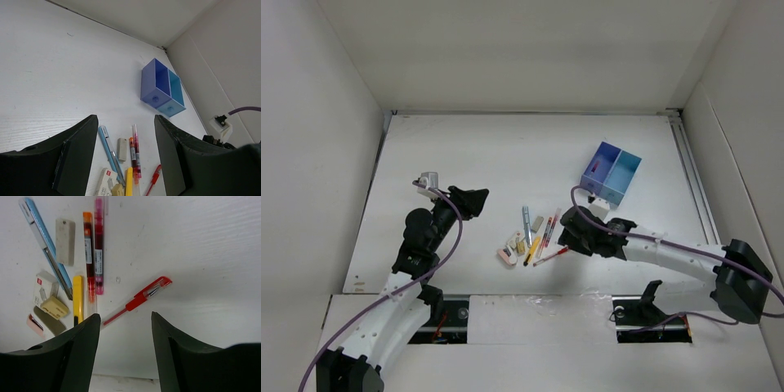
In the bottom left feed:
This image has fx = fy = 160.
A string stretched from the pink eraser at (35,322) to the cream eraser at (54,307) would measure 59 mm.
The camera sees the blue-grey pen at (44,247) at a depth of 214 mm.
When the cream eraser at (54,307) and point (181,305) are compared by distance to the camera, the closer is point (181,305).
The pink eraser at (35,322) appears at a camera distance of 260 mm.
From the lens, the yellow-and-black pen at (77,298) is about 228 mm away.
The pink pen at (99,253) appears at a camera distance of 191 mm.
